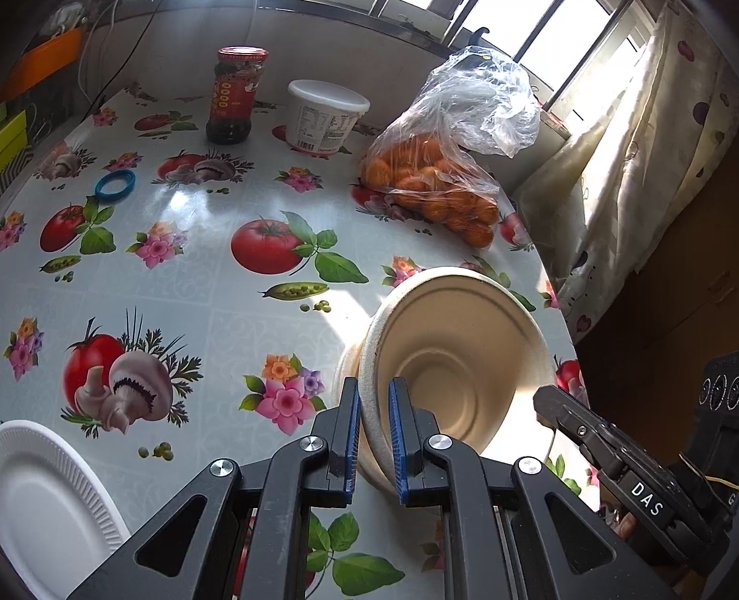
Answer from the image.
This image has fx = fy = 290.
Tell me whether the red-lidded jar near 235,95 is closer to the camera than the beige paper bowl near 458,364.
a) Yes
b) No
b
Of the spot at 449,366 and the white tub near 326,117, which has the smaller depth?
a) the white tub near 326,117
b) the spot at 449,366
b
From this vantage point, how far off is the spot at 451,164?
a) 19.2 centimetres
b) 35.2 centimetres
b
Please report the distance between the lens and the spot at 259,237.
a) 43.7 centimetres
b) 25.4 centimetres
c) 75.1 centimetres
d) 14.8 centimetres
b
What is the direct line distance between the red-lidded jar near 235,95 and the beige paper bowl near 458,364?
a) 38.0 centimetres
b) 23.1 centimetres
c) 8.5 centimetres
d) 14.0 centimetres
a
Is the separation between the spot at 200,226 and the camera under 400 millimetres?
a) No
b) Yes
b
